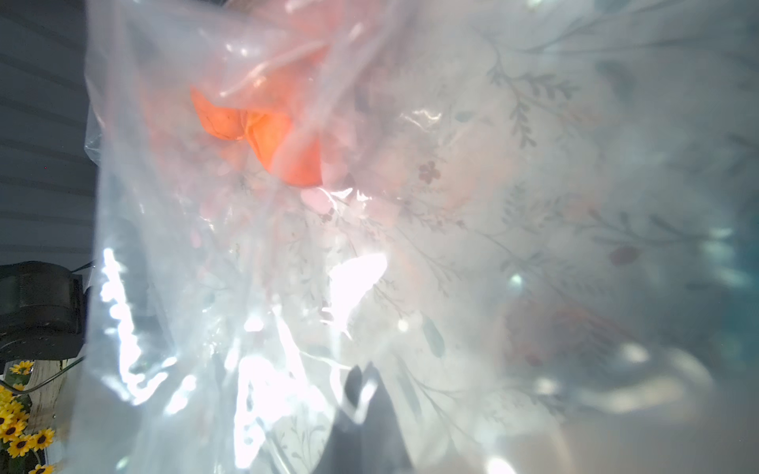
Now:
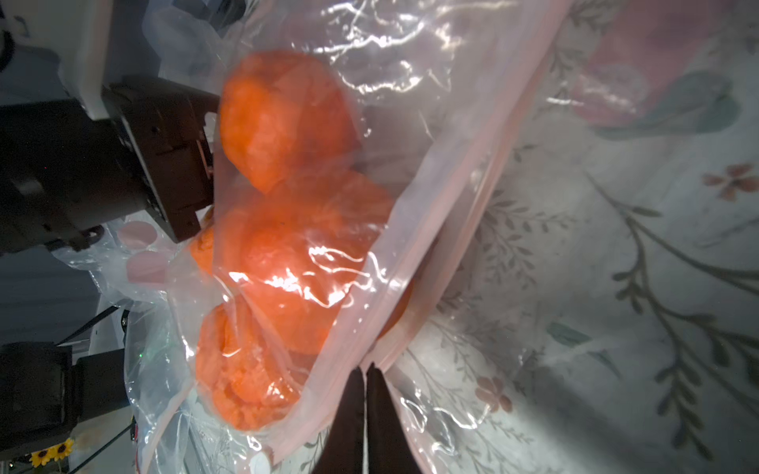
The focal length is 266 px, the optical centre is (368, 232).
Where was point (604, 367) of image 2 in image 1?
[487, 125]
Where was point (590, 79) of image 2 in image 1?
out of view
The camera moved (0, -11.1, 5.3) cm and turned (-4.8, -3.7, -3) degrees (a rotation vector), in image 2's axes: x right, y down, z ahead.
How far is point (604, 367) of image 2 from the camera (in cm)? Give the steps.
Match in image 1: (487, 125)
Lens distortion: small, but non-square pixels can throw off triangulation
Depth by eye: about 9.3 cm
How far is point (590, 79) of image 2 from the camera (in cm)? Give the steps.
Match in image 1: out of view, so can't triangulate
Depth by eye: about 10.0 cm
